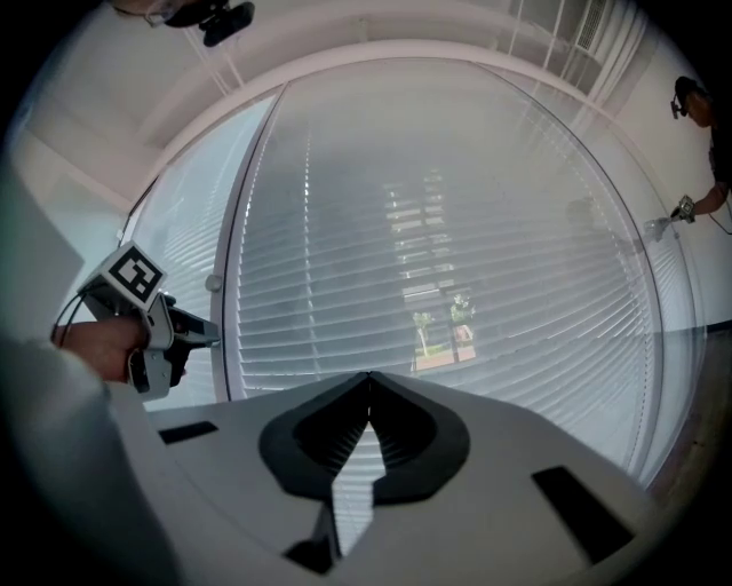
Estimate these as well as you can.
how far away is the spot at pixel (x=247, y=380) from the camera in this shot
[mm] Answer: 240 millimetres.
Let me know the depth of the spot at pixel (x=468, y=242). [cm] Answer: 24.0 centimetres or so.
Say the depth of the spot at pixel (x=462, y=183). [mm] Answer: The camera is 265 millimetres from the spot at pixel (x=462, y=183).
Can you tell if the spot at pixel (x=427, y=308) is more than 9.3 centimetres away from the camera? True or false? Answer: true
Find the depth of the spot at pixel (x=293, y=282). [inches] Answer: 10.7 inches, roughly.
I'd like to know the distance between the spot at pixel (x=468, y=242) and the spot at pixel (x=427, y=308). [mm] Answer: Around 124 millimetres, point to point.
